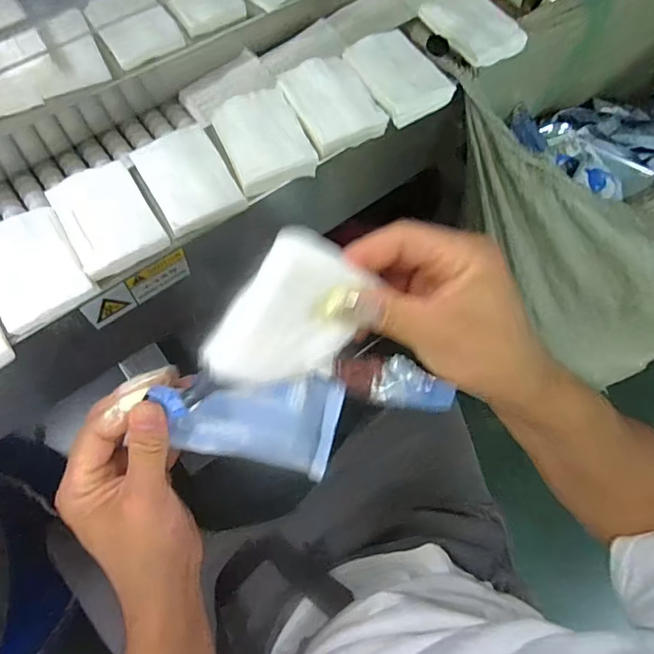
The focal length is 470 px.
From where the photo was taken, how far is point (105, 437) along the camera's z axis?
0.287 metres

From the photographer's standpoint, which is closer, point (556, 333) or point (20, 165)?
point (20, 165)

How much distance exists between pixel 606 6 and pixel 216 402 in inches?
28.10

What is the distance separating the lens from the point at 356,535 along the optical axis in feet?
1.979

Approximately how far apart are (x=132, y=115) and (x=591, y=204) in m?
0.583

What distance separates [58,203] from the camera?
15.26 inches

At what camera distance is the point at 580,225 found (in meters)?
0.668

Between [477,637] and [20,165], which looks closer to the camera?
[477,637]

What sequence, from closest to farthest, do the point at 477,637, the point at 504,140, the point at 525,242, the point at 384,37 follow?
the point at 477,637 → the point at 384,37 → the point at 504,140 → the point at 525,242

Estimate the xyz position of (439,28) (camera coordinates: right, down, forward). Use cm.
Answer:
(11.6, -31.8, 51.9)

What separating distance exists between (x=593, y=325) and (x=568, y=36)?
441mm

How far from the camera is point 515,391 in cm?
29.2

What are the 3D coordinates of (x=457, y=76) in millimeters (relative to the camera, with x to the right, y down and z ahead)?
(134, -265, 520)

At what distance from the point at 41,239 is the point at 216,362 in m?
0.212

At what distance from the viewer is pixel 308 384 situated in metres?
0.317

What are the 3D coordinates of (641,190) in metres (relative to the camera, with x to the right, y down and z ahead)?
(0.503, -0.221, 0.825)

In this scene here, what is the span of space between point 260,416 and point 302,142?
10.07 inches

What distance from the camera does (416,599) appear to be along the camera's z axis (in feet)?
1.380

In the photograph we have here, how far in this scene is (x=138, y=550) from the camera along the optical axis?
0.271 meters

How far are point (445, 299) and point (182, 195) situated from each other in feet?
0.820

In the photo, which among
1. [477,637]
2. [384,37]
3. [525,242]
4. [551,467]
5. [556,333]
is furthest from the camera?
[556,333]

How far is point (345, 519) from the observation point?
24.64 inches

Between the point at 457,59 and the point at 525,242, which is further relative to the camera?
the point at 525,242
